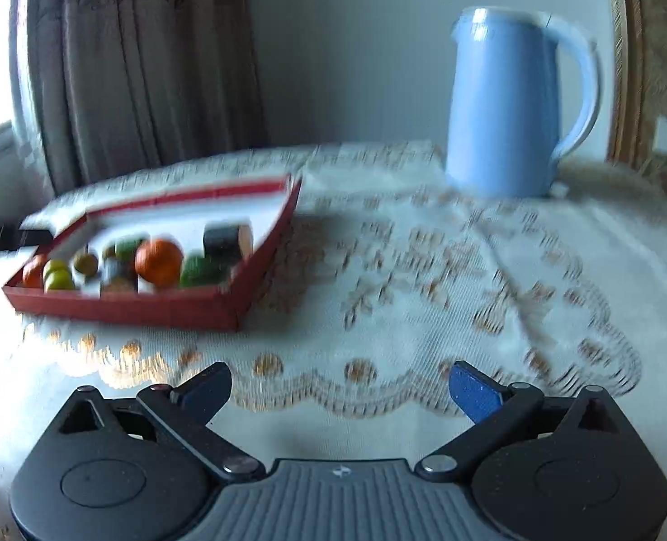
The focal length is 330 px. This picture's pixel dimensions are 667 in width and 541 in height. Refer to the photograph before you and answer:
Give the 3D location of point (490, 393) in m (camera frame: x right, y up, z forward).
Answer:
(0.048, -0.038, 0.091)

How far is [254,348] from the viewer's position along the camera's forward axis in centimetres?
20.0

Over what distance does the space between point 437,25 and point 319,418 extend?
1065 mm

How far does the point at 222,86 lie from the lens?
42.80 inches

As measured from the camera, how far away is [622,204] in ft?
1.134

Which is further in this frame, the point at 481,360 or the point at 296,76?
the point at 296,76

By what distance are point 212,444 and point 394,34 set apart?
113.2 cm

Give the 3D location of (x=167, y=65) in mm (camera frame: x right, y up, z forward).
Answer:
(-516, 643, 821)

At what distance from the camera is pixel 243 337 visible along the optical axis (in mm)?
208

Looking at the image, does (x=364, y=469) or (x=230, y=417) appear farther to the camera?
(x=230, y=417)

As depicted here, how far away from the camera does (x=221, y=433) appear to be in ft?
0.495

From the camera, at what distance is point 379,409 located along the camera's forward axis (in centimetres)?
15.8

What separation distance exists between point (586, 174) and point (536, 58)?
0.904 feet

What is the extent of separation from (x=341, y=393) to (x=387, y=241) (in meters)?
0.157

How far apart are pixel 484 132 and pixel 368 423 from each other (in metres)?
0.344

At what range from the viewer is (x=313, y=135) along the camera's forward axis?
119.7cm

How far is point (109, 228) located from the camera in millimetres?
387

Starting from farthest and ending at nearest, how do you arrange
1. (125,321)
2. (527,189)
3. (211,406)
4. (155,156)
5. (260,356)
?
(155,156) > (527,189) > (125,321) > (260,356) > (211,406)

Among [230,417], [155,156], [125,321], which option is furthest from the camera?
[155,156]

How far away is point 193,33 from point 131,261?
1120 millimetres

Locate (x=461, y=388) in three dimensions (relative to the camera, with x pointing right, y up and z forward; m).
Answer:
(0.047, -0.043, 0.113)

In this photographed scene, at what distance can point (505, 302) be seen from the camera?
0.210 m

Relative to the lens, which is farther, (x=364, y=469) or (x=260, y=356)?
(x=260, y=356)
